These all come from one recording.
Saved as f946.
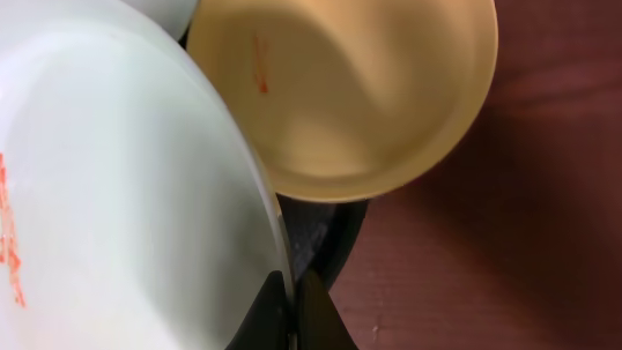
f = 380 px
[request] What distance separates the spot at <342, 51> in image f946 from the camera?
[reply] 24.7 cm
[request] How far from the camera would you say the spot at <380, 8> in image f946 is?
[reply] 24.3 cm
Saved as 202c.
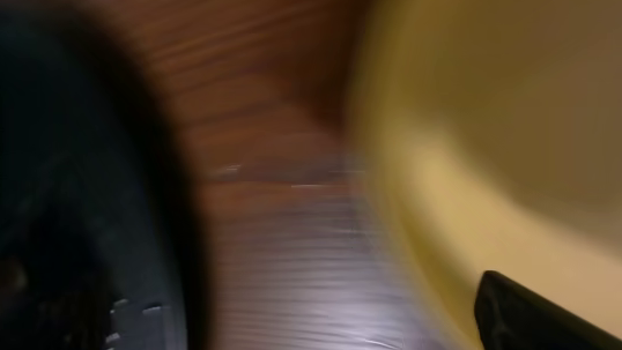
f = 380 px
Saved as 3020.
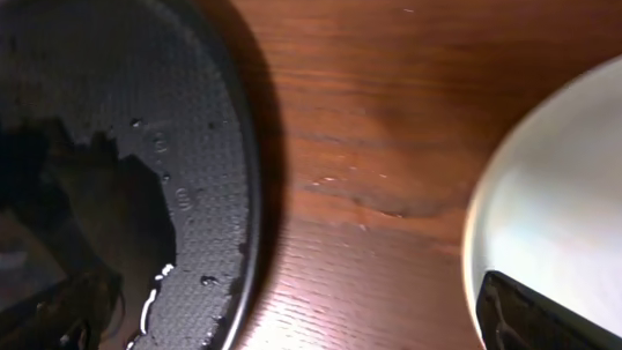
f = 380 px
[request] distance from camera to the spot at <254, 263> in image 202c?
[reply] 17.5 cm
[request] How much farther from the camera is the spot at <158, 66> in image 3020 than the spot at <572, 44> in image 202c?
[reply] 12.0 cm
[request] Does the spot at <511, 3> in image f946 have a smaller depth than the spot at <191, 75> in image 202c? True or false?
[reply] false
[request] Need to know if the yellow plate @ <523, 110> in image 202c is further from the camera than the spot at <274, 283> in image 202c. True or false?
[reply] false
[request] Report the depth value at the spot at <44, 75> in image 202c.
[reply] 20.6 cm
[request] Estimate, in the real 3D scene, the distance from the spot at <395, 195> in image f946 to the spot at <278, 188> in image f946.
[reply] 8.6 cm
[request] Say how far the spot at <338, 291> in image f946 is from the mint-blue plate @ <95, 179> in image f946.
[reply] 17.4 cm
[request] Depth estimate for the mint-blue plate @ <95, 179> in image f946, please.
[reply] 11.7 cm
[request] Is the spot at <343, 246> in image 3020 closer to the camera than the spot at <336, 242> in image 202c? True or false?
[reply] false
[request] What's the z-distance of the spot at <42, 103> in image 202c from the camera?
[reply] 21.0 cm
